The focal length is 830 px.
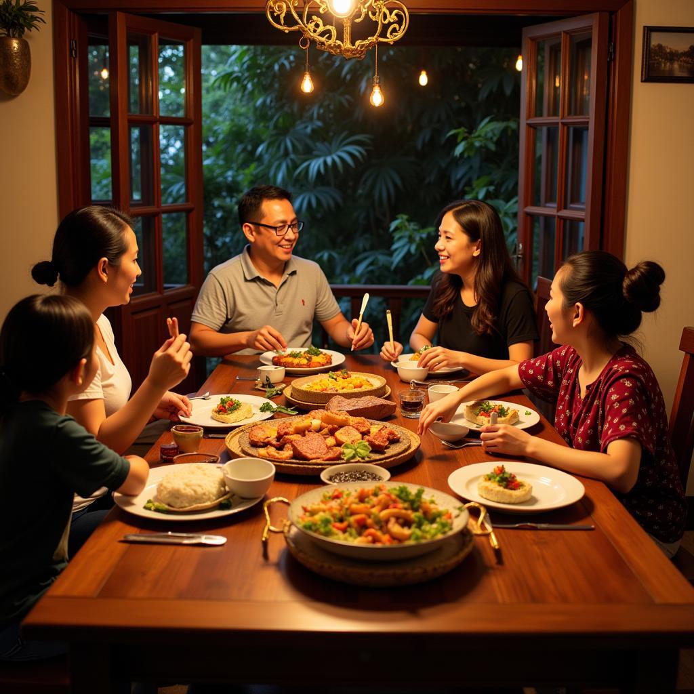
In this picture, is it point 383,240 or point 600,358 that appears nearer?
point 600,358

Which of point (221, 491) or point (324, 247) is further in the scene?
point (324, 247)

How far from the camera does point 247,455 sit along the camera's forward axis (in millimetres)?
1810

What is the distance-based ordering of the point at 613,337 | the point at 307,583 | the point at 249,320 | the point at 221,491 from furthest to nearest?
the point at 249,320
the point at 613,337
the point at 221,491
the point at 307,583

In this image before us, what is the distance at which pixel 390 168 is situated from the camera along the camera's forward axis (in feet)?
21.1

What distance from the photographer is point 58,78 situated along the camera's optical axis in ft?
11.7

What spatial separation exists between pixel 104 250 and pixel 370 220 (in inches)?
189

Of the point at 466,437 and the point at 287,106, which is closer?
the point at 466,437

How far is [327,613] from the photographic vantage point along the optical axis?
3.96 feet

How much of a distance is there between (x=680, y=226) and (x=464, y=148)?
8.74ft

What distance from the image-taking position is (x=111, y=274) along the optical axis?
218 centimetres

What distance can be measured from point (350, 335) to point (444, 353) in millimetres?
589

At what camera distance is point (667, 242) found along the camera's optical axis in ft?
11.8

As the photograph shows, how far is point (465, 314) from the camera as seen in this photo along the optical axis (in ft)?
10.4

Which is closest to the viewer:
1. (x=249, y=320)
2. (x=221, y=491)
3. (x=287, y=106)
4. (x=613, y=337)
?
(x=221, y=491)

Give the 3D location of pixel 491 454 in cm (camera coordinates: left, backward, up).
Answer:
(-34, -194, -25)

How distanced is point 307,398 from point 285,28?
3.75 feet

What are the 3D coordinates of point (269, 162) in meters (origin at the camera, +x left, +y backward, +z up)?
(0.63, -6.68, 1.49)

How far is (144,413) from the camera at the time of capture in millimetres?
1872

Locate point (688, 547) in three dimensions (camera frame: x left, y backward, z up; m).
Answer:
(-1.41, -3.43, -0.83)

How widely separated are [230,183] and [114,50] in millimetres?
3349

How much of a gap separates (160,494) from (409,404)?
35.1 inches

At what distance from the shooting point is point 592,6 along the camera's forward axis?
345 centimetres
